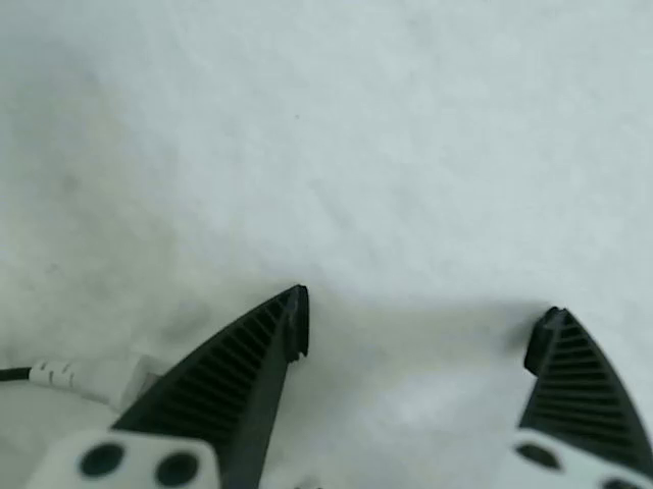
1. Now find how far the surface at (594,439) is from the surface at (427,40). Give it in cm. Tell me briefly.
I get 9.1 centimeters.
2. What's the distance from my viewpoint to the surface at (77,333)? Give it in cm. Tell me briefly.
About 13.2 centimeters from the camera.
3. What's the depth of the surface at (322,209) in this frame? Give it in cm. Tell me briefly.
It's 12.0 centimeters away.
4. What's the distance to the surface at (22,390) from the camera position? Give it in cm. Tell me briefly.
The surface at (22,390) sits about 13.7 centimeters away.
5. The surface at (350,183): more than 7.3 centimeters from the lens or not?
yep
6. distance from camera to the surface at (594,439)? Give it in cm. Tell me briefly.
Roughly 7.9 centimeters from the viewpoint.
